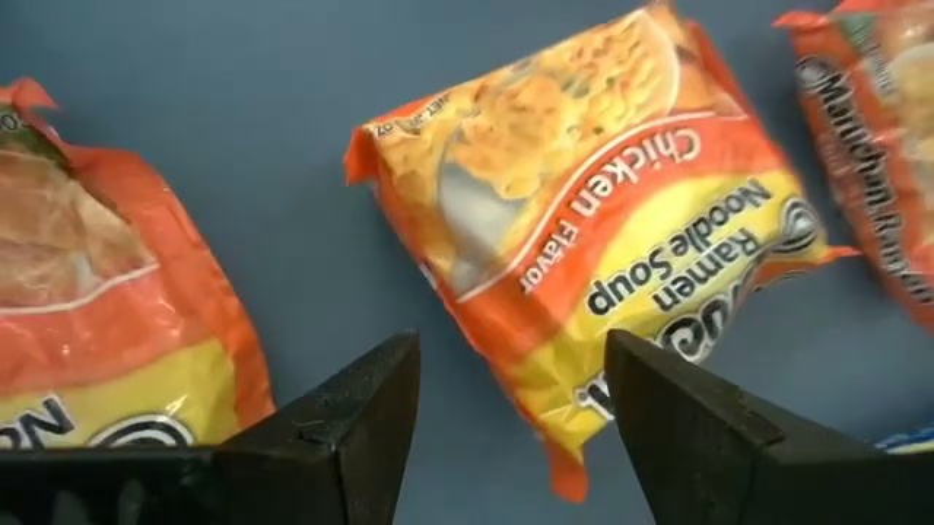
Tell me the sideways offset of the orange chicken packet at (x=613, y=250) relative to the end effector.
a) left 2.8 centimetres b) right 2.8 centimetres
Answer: b
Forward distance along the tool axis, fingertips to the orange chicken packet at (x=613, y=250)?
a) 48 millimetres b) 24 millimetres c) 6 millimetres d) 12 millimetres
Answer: b
